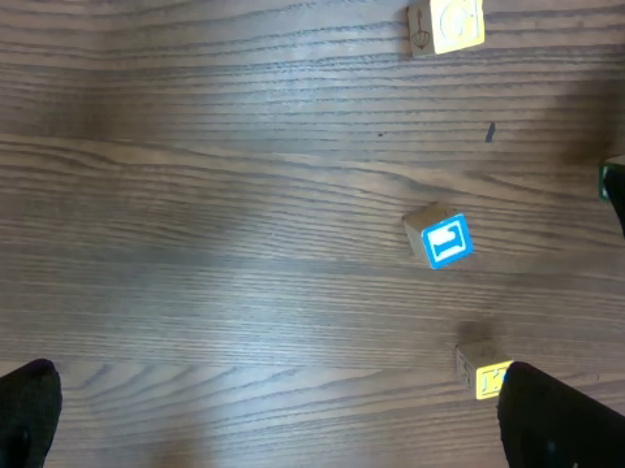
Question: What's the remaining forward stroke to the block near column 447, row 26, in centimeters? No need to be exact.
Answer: Around 19 centimeters

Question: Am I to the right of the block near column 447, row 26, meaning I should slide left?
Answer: No

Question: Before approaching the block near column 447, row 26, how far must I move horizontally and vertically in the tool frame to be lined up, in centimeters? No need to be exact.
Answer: Right 10 centimeters / up 7 centimeters

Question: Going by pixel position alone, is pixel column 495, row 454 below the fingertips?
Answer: Yes

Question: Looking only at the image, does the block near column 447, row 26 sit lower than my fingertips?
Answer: No

